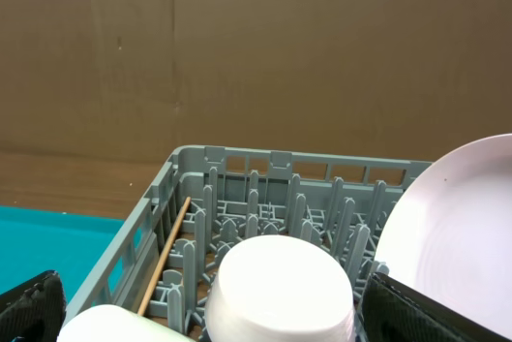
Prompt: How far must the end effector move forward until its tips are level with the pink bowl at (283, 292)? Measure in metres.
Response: 0.092 metres

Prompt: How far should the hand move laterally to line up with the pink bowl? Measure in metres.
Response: 0.049 metres right

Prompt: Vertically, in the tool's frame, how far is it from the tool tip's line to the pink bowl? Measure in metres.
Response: 0.094 metres down

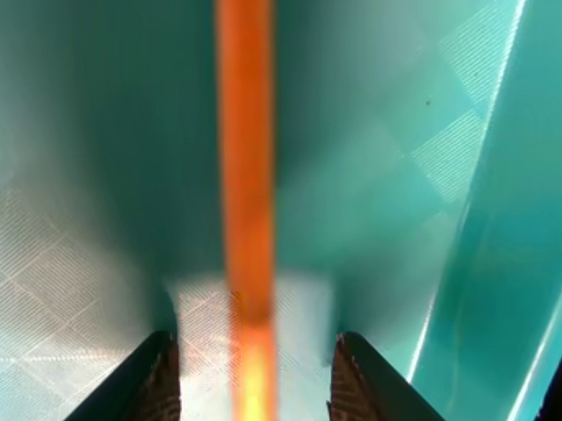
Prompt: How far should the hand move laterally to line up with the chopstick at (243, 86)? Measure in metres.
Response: 0.001 metres left

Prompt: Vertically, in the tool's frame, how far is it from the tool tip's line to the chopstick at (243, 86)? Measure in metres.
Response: 0.050 metres up

